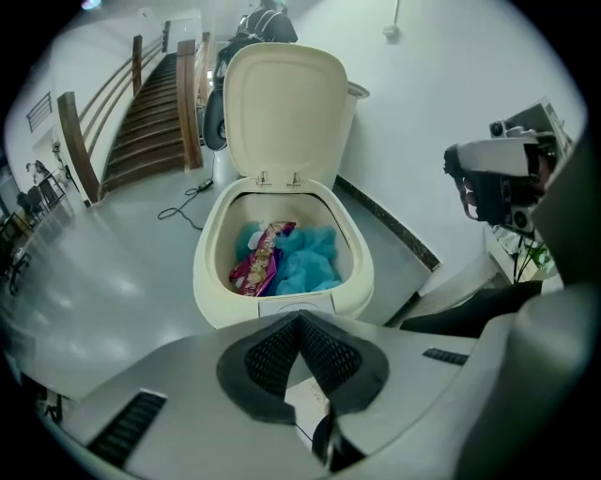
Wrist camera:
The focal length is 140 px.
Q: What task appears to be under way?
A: The gripper appears to be either placing rubbish into an open bin or operating the bin's lid.
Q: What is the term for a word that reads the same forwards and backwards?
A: A palindrome.
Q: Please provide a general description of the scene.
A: The scene shows an indoor space with white walls and a smooth, pale floor, viewed from just behind a gripper with dark, textured jaws. In front of the gripper stands a cream-coloured container with its lid raised, holding crumpled blue material and a shiny, colourful wrapper. A dark staircase with wooden posts rises in the background, and some equipment is visible on the right.
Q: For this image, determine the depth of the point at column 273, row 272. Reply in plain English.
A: 0.250m from the camera.
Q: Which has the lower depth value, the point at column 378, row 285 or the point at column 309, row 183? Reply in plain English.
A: The point at column 309, row 183 is the nearer one.
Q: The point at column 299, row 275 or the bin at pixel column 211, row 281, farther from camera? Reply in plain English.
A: the point at column 299, row 275
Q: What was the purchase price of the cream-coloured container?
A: The photo does not reveal what the container cost.
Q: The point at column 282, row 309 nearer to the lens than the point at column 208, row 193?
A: yes
